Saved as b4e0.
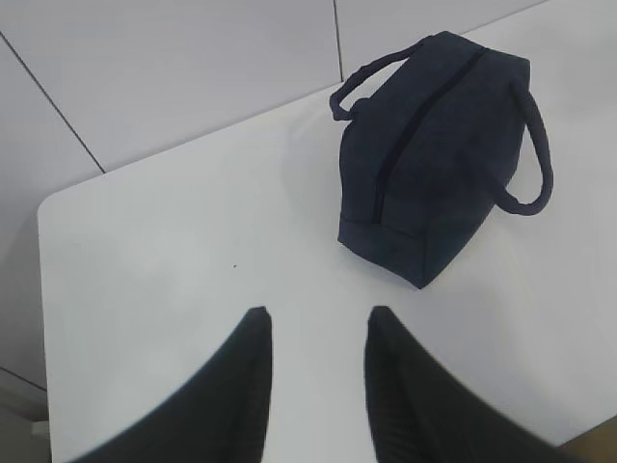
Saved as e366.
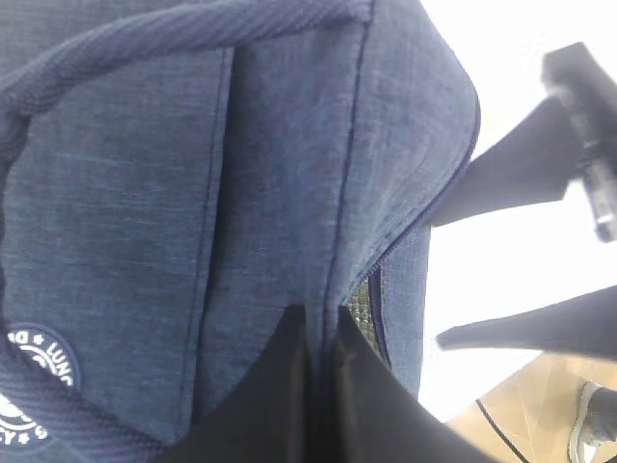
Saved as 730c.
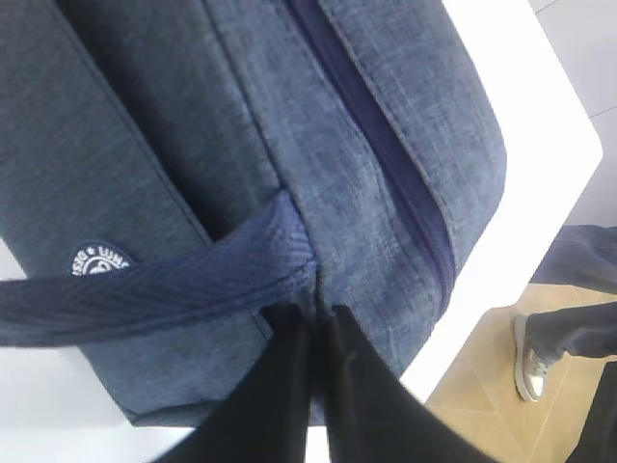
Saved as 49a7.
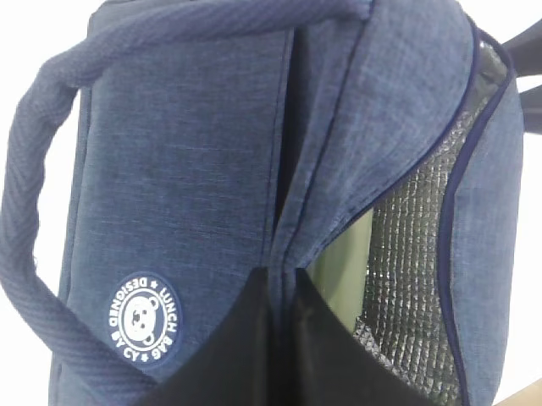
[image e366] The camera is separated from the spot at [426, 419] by 7.1 cm.
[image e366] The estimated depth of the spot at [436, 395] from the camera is 42.7 cm.
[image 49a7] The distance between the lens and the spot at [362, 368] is 7.1 cm.
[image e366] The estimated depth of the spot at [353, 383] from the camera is 8.2 cm.
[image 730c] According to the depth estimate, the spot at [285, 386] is 8.2 cm from the camera.
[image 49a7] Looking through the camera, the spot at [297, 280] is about 10.6 cm away.
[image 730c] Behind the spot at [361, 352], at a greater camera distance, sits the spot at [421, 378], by 27.0 cm.
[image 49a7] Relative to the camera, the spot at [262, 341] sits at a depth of 8.1 cm.
